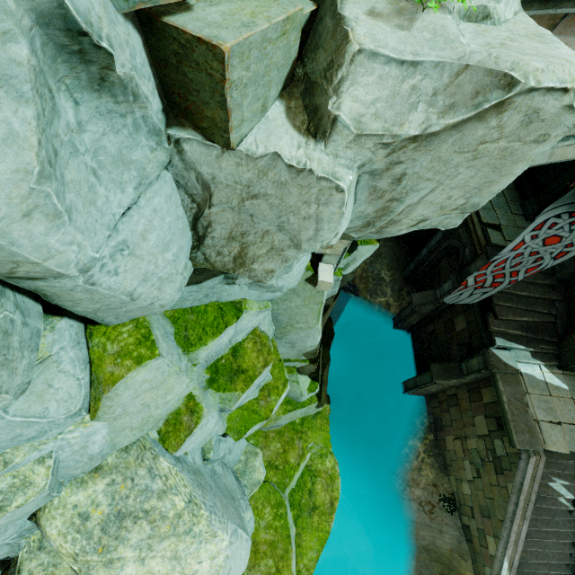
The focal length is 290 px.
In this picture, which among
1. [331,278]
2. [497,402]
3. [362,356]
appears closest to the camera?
[331,278]

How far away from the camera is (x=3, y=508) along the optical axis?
3285 millimetres

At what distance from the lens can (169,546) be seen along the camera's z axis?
4109mm

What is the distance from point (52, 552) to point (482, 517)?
12.2 meters

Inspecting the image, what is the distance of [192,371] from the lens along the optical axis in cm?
522

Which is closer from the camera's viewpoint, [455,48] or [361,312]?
[455,48]

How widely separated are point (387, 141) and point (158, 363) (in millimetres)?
3997

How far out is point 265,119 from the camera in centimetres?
254

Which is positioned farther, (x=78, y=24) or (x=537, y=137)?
(x=537, y=137)

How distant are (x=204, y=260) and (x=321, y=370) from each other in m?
7.89

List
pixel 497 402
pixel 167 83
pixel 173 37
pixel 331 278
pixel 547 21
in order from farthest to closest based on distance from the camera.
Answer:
pixel 497 402 > pixel 331 278 > pixel 547 21 > pixel 167 83 > pixel 173 37

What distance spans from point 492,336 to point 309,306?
285 inches

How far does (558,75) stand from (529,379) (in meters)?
10.9

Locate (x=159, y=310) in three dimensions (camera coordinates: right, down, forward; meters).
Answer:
(-1.62, 0.29, 3.63)

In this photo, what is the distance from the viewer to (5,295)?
7.77ft

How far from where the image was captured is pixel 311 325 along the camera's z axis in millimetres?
7715

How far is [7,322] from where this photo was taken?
7.59 ft

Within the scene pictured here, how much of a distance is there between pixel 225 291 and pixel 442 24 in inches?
179

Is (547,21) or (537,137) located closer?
(537,137)

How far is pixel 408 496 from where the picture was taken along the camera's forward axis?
1191 cm

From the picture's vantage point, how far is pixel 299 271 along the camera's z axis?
6.31 m

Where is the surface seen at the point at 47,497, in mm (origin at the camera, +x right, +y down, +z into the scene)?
(-3220, 2810, 3852)

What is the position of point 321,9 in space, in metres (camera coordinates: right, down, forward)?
(0.32, -2.66, 2.75)
